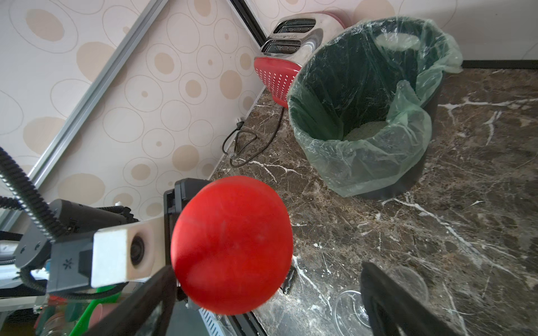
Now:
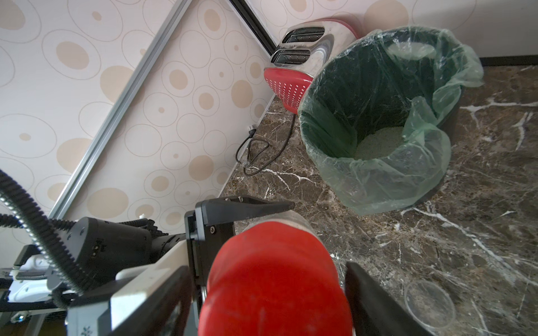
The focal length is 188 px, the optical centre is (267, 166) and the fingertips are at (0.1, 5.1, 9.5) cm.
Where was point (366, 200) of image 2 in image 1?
[350, 181]
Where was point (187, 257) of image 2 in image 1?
[166, 229]
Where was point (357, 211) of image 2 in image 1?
[342, 192]
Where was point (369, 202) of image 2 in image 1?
[353, 183]
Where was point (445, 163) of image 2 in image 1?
[426, 142]
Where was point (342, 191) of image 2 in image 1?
[328, 173]
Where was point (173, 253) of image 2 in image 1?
[152, 220]
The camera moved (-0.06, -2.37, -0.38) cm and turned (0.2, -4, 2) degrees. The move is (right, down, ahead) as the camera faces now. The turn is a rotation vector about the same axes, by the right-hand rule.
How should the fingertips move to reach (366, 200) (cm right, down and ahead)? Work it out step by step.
Match in image 1: (350, 181)
Lens distortion: small, but non-square pixels can throw off triangulation
Depth ≈ 21.9 cm
Right of the camera ≈ 11.4 cm
Down from the camera ≈ 3.6 cm
Offset = (right, down, depth) - fingertips = (11.4, 3.6, 21.9) - (0.1, 5.1, 9.5) = (11.3, -1.5, 12.4) cm
Would closing now pinch that exact spot? no
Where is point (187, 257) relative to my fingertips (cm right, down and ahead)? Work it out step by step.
Match in image 1: (166, 229)
Lens distortion: small, but non-square pixels can throw off triangulation
Depth ≈ 17.6 cm
Right of the camera ≈ -7.5 cm
Down from the camera ≈ 7.9 cm
Offset = (right, down, depth) - fingertips = (-7.5, 7.9, 17.6) - (0.1, 5.1, 9.5) = (-7.6, 2.8, 8.1) cm
Would closing now pinch that exact spot? no
